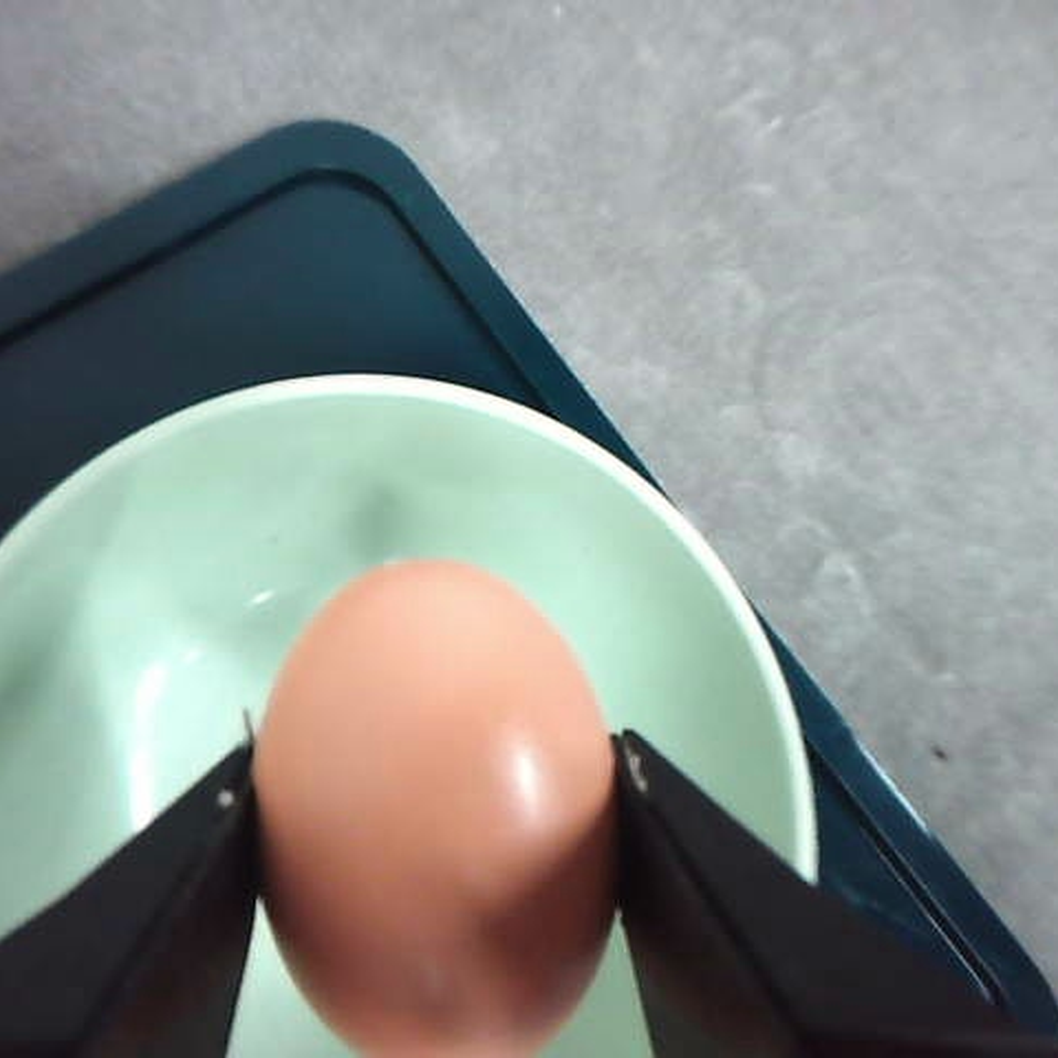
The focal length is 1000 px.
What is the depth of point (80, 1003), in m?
0.073
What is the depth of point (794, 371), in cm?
24.9
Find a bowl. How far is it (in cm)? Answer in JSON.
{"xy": [102, 655], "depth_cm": 17.6}
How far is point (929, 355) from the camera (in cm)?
25.6
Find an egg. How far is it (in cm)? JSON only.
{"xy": [435, 759], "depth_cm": 10.1}
